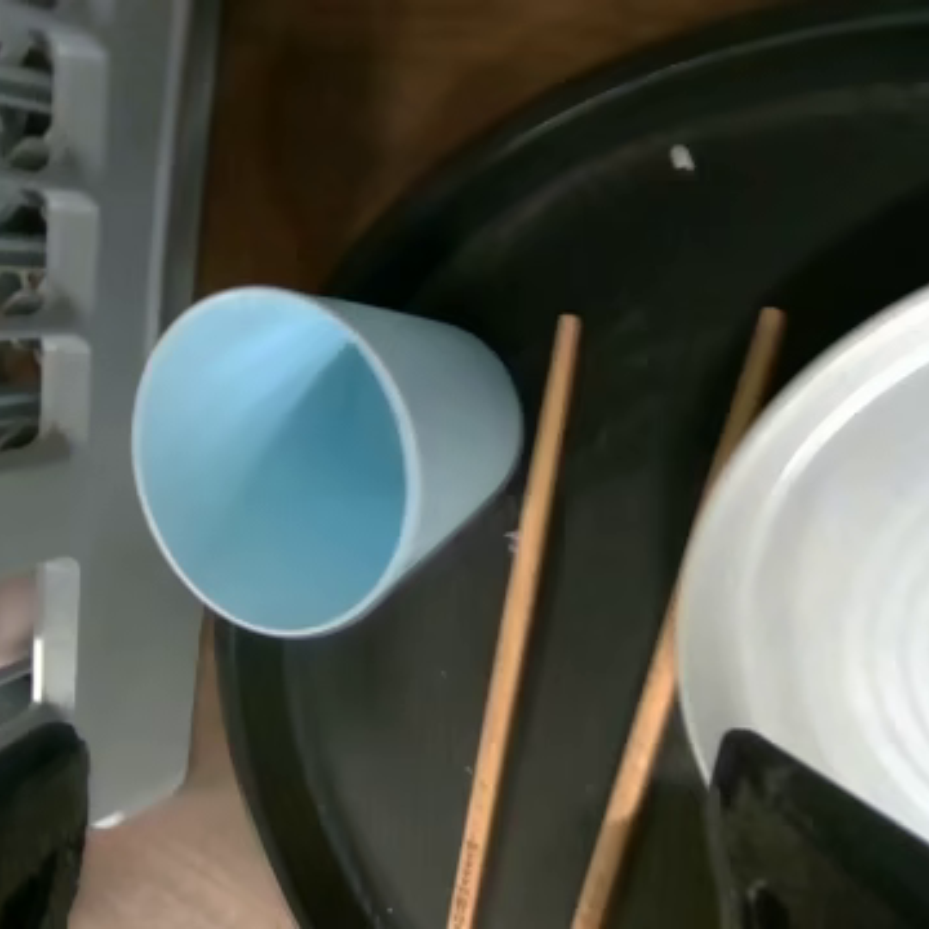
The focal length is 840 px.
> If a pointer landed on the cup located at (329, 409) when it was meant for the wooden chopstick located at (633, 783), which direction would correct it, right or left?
Right
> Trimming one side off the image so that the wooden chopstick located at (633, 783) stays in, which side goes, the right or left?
Left
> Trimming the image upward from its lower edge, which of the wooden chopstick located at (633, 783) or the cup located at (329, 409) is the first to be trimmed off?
The wooden chopstick
